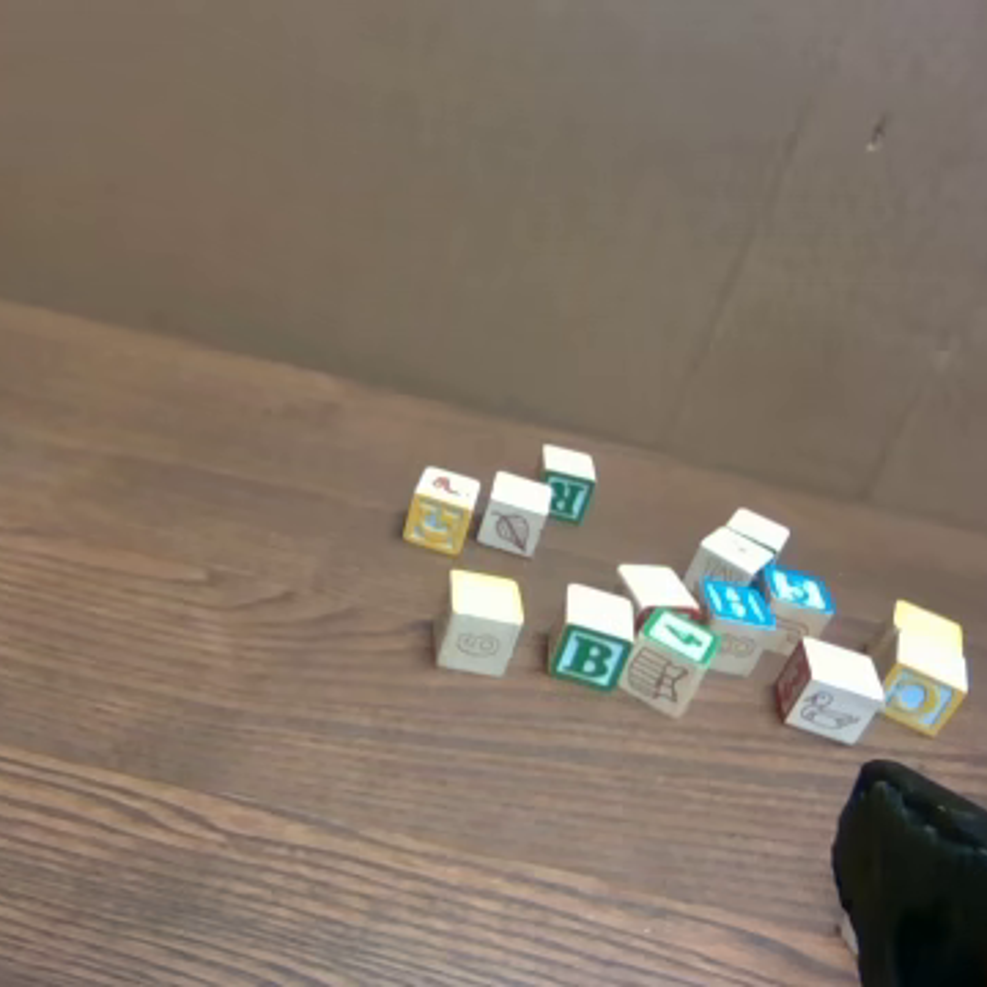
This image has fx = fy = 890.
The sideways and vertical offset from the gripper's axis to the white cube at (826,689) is 19.9 cm right and 16.9 cm down.
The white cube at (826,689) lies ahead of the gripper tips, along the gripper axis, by 23.4 cm.
